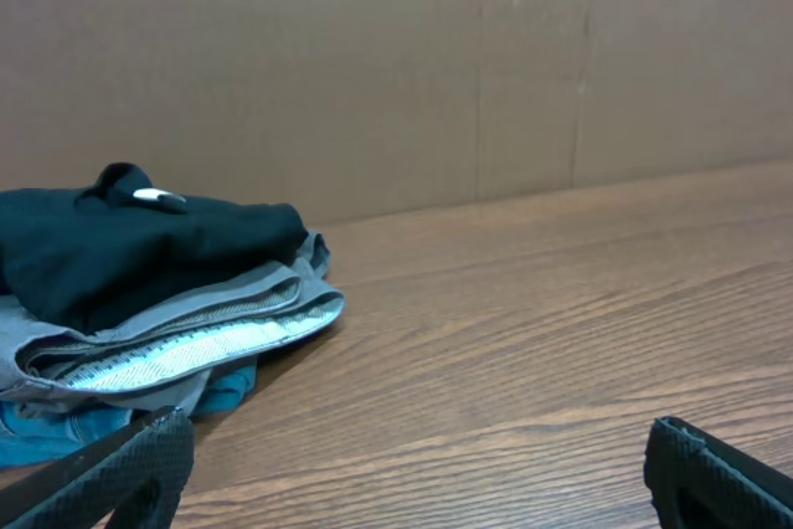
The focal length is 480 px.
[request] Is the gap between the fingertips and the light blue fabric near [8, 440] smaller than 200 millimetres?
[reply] No.
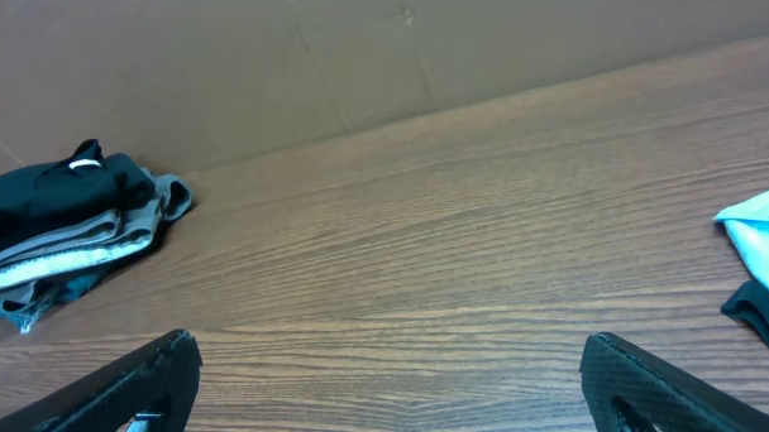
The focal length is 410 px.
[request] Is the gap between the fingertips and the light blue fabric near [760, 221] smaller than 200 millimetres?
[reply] No.
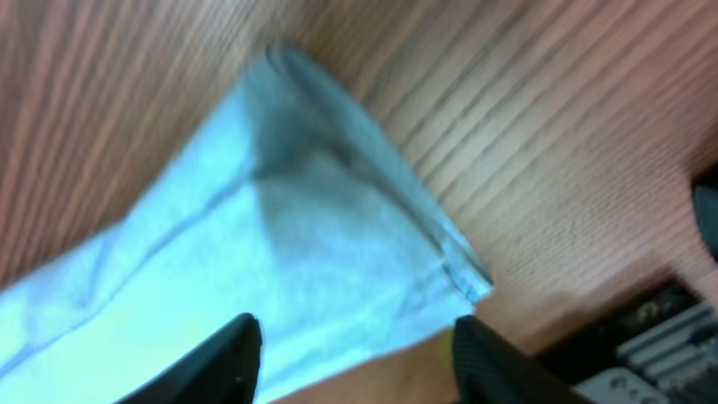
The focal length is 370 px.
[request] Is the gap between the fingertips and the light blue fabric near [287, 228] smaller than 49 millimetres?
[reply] No.
